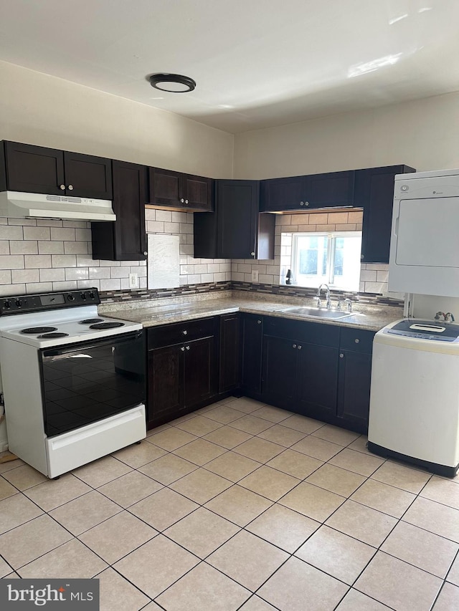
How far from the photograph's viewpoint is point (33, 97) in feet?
9.82

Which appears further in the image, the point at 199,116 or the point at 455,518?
the point at 199,116

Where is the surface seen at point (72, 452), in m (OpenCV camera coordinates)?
(-0.99, 0.93, 2.73)

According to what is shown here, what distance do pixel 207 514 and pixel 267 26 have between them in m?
2.64

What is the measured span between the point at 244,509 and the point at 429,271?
1946 mm

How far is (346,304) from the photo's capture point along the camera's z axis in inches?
153

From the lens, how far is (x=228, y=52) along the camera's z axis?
2631mm

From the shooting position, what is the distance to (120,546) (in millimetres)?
2098

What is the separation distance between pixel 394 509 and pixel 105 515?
1.60 m

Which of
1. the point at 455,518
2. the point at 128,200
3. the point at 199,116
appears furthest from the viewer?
the point at 199,116

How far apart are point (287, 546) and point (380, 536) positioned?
49 cm

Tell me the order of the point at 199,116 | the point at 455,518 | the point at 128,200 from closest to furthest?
the point at 455,518, the point at 128,200, the point at 199,116

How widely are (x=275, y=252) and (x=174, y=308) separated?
123cm

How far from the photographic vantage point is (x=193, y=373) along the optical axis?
3.61m

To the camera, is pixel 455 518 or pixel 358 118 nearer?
pixel 455 518

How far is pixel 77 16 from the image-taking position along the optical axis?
222 centimetres

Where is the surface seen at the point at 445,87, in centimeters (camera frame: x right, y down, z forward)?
(157, -159, 314)

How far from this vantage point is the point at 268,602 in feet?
5.84

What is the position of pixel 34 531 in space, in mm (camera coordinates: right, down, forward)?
(-994, 1153, 2205)

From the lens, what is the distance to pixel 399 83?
121 inches

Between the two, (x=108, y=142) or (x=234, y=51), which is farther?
(x=108, y=142)

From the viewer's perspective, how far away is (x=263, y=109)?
3.75 meters

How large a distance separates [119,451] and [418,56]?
10.6ft
